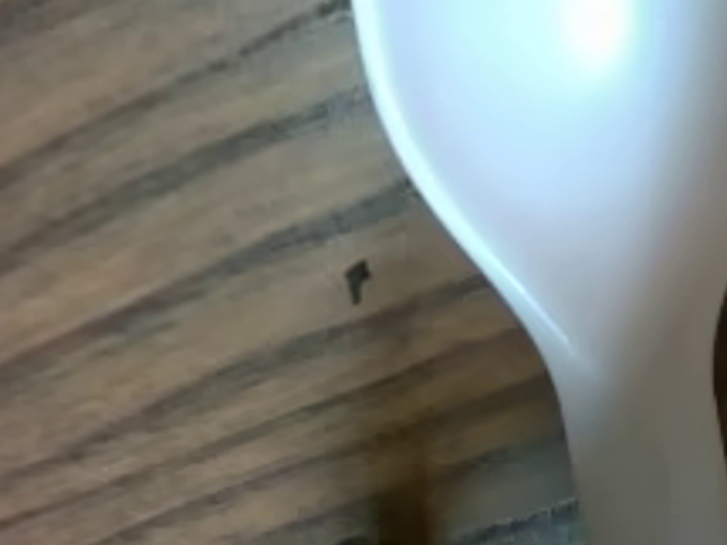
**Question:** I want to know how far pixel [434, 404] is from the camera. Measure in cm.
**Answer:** 10.1 centimetres

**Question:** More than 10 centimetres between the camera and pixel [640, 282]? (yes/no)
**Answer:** no

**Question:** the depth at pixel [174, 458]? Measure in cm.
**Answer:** 11.0 centimetres

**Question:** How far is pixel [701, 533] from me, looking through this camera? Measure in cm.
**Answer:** 8.8 centimetres

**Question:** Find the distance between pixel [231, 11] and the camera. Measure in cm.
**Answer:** 9.4 centimetres

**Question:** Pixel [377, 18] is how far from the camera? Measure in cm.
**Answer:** 8.2 centimetres

